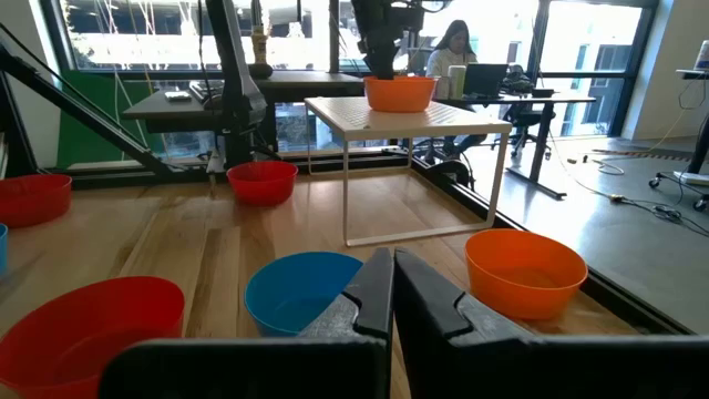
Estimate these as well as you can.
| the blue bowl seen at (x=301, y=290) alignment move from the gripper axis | 2.9 in to the left, 6.3 in down. |
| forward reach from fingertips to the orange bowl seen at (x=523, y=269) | 10.7 in. |
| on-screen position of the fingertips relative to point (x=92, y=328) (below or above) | Above. |
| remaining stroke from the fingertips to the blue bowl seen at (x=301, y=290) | 8.8 in. |
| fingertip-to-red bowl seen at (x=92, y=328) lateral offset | 9.7 in to the left. |
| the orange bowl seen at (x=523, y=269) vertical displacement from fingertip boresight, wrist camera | 6.4 in down. |
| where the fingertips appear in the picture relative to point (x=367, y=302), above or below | Above. |
